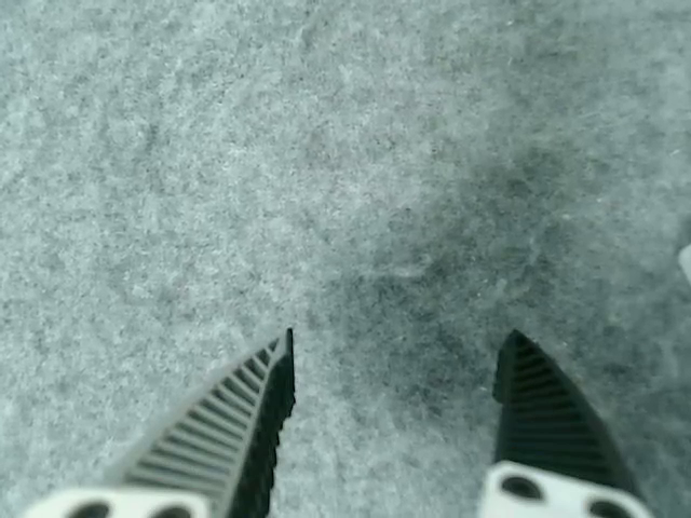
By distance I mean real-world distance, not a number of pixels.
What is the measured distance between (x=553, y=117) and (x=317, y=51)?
0.265ft

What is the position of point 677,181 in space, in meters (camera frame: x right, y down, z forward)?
(0.095, -0.022, 0.139)

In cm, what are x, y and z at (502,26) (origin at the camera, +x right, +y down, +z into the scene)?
(5.1, -7.5, 15.6)

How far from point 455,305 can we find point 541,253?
0.098 ft

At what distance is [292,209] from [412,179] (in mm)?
42

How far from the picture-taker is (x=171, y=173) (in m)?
0.176

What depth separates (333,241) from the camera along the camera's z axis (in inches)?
6.30

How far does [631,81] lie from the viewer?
14.5 cm

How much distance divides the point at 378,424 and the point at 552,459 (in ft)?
0.227

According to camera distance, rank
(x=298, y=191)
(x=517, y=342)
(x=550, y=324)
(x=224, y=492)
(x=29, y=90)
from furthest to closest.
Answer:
(x=29, y=90), (x=298, y=191), (x=550, y=324), (x=517, y=342), (x=224, y=492)

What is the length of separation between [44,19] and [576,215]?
0.708ft

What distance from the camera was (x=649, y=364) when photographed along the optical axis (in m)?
0.135

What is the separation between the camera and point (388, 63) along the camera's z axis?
163mm

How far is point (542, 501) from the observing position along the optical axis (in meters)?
0.074

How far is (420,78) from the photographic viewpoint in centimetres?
16.0

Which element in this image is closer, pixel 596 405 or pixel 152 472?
pixel 152 472

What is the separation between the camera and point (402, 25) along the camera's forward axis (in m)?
0.164

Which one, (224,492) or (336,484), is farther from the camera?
(336,484)

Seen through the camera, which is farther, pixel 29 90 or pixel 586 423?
pixel 29 90

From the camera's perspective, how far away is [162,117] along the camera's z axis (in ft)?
0.590

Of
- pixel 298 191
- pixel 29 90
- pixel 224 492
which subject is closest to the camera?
pixel 224 492

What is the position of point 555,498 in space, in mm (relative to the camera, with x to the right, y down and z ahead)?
(32, 36, 74)

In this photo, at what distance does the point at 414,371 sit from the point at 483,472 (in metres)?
0.034
